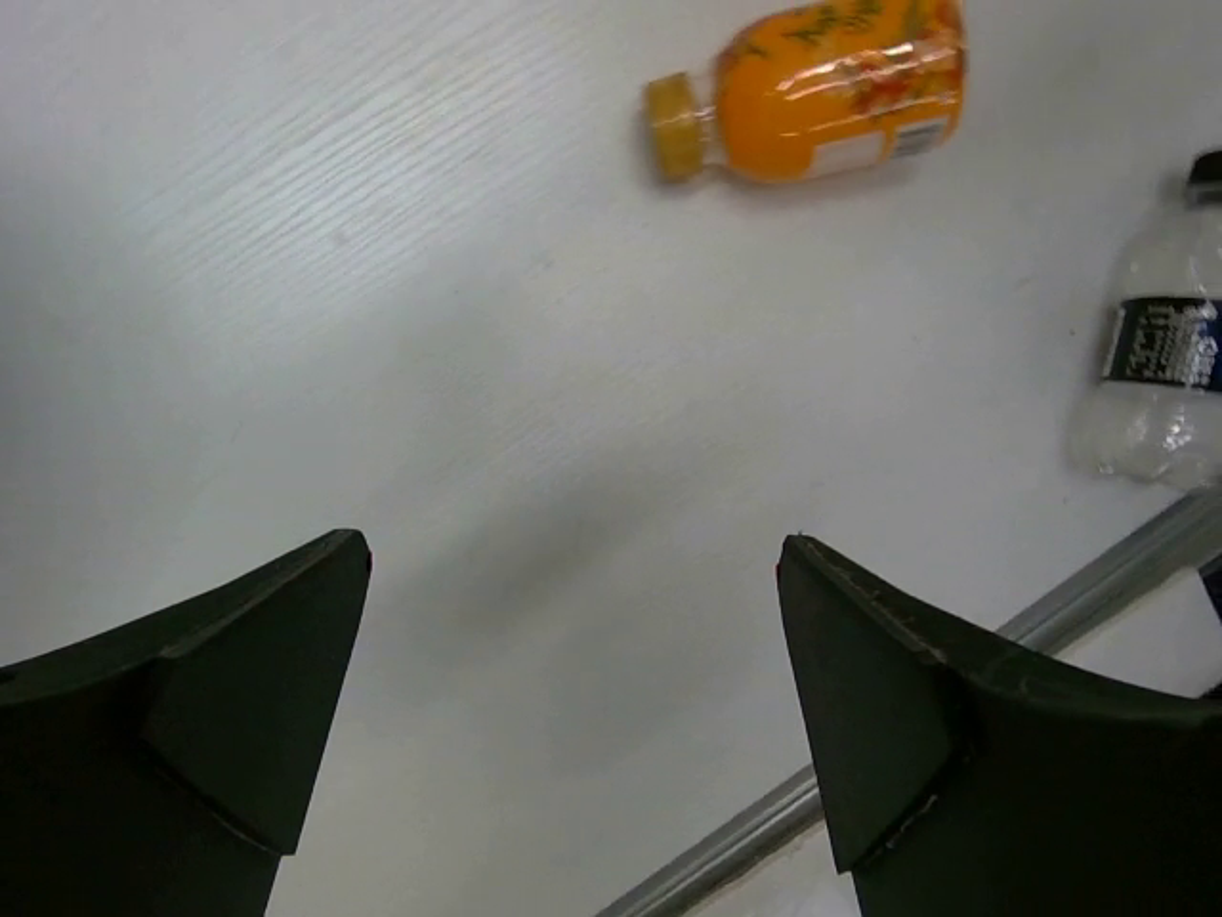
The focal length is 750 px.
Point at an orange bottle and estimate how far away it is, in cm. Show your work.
Location: (829, 86)
Edges: (650, 122), (965, 59)
Apparent size = sqrt((965 - 650)**2 + (122 - 59)**2) = 321 px
Physical size ~ 11.6 cm
Depth = focal length * physical size / apparent size = 750 * 11.6 / 321 = 27.1 cm
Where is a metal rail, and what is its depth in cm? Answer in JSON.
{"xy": [1180, 535], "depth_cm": 40.9}
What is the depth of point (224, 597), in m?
0.105
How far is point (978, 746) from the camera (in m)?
0.073
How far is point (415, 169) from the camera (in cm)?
31.4
